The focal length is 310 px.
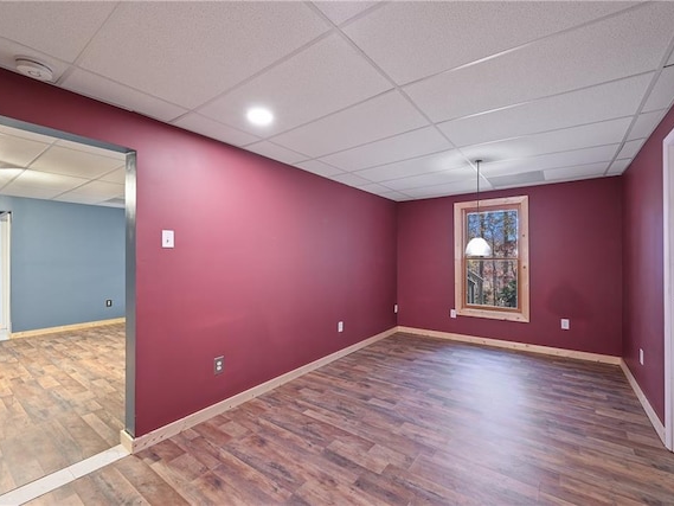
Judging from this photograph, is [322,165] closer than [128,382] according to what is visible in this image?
No

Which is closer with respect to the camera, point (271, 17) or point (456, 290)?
point (271, 17)

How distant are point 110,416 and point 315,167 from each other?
3.06m

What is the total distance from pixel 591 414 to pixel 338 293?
9.28ft

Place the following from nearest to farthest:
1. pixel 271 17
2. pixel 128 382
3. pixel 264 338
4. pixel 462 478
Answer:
1. pixel 271 17
2. pixel 462 478
3. pixel 128 382
4. pixel 264 338

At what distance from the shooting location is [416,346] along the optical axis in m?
4.64

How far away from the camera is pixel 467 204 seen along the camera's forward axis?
4.86 m

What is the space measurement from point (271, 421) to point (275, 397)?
44 cm

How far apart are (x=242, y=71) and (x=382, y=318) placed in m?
4.20

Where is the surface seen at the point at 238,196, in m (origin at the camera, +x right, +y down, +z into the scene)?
(-0.93, -0.54, 2.96)

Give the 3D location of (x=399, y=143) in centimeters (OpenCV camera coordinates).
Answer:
(58, -99, 278)

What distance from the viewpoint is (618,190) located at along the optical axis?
3.77 meters

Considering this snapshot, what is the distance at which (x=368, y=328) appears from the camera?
15.8ft

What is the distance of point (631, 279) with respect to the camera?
3188mm

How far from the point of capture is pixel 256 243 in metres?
3.12

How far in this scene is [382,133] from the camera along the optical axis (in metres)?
2.55

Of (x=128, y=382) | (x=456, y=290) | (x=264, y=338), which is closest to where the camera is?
(x=128, y=382)

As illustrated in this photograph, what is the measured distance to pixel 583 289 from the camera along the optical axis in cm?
400

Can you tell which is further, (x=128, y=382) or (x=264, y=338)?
(x=264, y=338)

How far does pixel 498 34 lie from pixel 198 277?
257 centimetres

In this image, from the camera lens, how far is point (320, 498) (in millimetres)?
1745

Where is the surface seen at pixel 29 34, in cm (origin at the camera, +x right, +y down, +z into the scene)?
(-142, -101, 147)

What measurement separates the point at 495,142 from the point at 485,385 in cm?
244
